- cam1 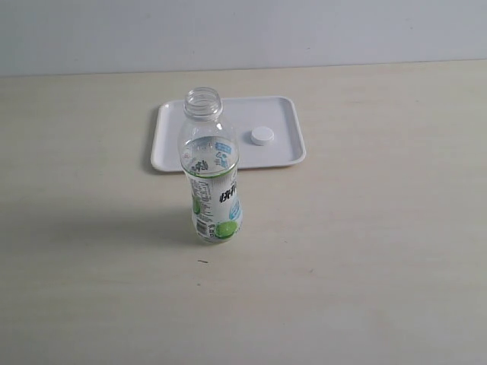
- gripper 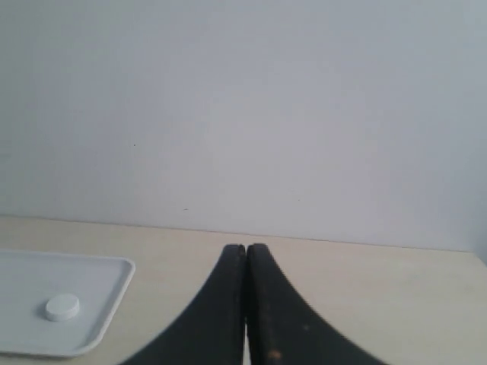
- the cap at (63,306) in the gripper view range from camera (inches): 19
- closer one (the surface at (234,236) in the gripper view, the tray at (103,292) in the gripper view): tray at (103,292) in the gripper view
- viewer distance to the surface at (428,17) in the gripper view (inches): 23
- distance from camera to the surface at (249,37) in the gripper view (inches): 24
